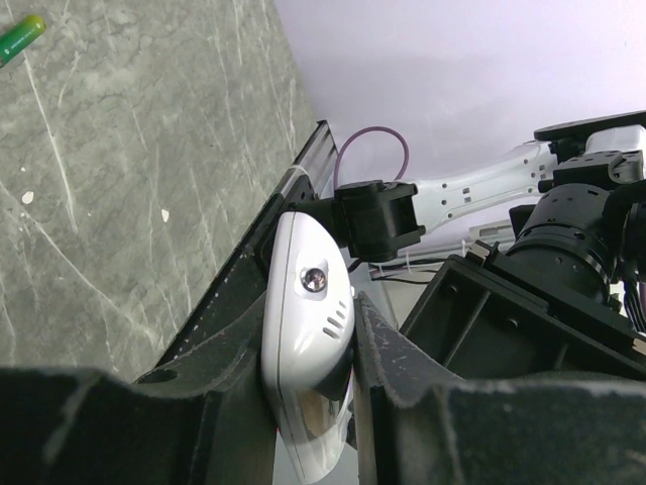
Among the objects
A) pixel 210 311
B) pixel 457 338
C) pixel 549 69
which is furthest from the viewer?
pixel 549 69

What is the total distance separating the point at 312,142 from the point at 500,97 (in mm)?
303

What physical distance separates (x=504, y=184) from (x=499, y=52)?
0.267m

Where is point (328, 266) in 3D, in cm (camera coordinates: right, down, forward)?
(0.1, 0.5, 10.0)

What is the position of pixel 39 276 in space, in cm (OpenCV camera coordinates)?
(-15.1, 1.8, 23.7)

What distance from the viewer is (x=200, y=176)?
1.279 ft

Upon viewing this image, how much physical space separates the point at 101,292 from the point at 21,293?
4.9cm

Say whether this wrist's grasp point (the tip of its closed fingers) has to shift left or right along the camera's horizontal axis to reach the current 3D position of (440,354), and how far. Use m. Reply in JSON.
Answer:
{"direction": "right", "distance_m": 0.053}

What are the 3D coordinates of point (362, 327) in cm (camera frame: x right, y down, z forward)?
(1.0, 2.1, 10.7)

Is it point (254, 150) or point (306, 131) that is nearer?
point (254, 150)

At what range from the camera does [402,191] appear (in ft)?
1.510

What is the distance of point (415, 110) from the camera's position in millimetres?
707

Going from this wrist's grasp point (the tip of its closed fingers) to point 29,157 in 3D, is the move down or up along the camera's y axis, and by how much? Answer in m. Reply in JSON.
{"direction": "up", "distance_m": 0.065}

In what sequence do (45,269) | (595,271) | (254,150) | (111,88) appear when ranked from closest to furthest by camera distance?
(595,271), (45,269), (111,88), (254,150)

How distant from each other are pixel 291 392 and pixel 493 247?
0.483ft

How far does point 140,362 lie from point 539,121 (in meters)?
0.671

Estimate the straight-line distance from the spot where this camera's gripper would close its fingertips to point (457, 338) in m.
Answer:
0.077

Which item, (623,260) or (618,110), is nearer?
(623,260)

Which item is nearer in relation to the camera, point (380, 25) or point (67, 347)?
point (67, 347)

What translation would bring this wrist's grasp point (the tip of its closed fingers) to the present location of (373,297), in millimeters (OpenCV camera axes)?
(102, 90, 706)

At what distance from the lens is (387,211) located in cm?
45.7

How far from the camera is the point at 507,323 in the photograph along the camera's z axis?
7.57 inches

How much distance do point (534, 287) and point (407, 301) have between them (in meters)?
0.812

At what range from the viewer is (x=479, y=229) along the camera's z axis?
0.783m

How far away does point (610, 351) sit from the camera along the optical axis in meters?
0.174

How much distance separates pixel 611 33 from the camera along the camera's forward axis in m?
0.605

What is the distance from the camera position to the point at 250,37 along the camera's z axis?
1.753ft
